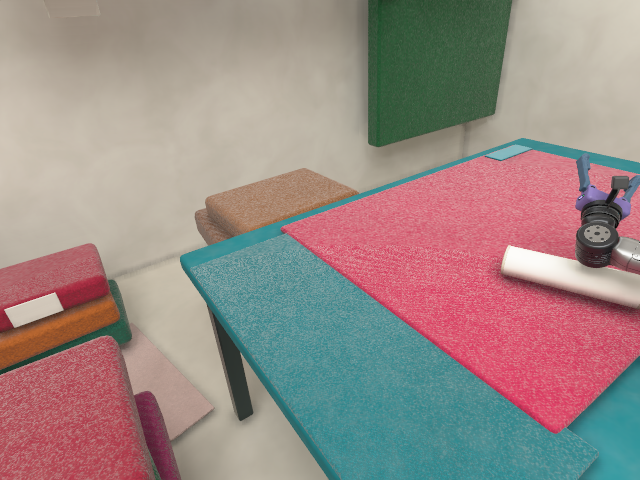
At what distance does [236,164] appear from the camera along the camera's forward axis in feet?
8.375

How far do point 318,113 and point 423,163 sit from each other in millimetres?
1245

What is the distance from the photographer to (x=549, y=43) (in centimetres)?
287.0

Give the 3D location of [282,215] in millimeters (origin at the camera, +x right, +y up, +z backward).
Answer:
(-152, 99, -1619)

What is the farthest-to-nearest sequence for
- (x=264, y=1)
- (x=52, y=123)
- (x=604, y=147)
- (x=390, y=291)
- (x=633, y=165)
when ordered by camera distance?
(x=604, y=147) → (x=264, y=1) → (x=52, y=123) → (x=633, y=165) → (x=390, y=291)

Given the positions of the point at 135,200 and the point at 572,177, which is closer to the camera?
the point at 572,177

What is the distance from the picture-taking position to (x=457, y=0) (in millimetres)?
2686

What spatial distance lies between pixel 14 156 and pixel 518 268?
86.48 inches

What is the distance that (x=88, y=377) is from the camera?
2.958 ft

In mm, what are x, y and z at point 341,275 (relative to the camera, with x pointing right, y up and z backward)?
(54, -89, -1003)

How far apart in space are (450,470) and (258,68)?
2.338 metres

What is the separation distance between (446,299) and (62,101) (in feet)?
6.575

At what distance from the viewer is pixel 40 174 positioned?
198.6 centimetres

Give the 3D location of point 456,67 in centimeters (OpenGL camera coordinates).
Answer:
(100.0, 126.3, -292.5)

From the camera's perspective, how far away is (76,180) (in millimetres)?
2084

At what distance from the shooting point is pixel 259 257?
1.101m

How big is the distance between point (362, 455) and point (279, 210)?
117.5 cm

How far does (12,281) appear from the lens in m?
1.654

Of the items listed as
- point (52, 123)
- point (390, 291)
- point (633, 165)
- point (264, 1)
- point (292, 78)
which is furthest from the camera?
point (292, 78)

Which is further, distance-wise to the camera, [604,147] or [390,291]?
[604,147]

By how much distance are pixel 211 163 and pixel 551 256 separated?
2.030 metres

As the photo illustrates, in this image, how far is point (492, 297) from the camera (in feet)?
2.905

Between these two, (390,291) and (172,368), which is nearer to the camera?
(390,291)
